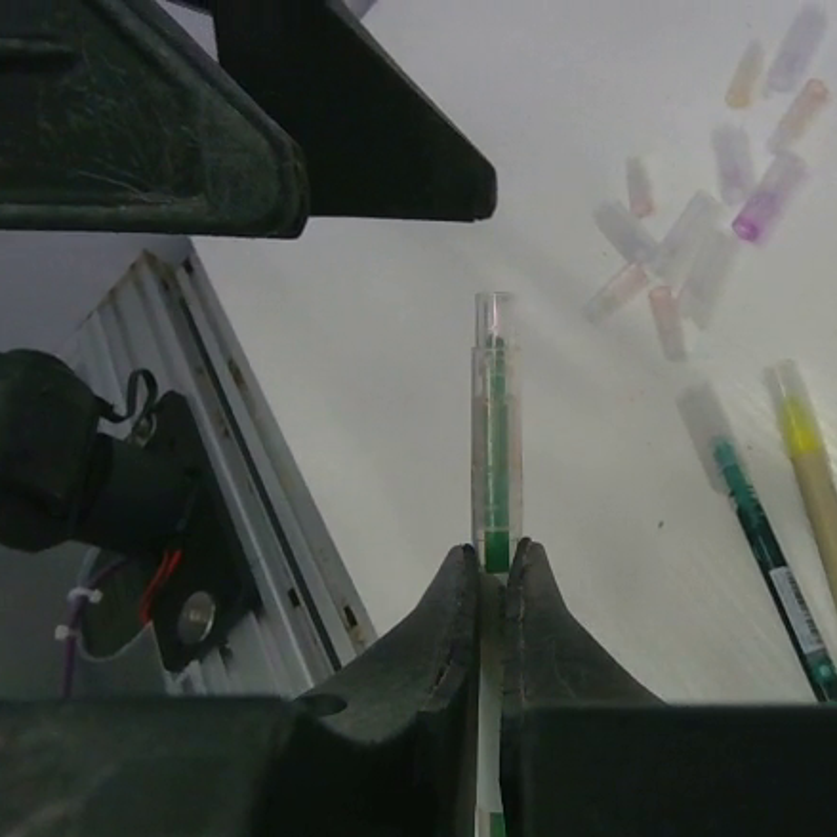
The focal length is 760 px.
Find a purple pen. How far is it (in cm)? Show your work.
Location: (763, 208)
Edge pixels: (743, 239), (796, 155)
Apparent span = √((796 - 743)² + (239 - 155)²) = 99 px
Physical span ≈ 4.4 cm
Distance = focal length × physical span / apparent span = 760 × 4.4 / 99 = 33.8 cm
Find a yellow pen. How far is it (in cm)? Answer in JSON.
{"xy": [797, 420], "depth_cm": 27.6}
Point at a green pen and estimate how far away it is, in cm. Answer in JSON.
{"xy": [700, 408], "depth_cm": 30.4}
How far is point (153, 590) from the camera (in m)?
0.440
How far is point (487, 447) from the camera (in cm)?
14.9
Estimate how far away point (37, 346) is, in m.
0.645
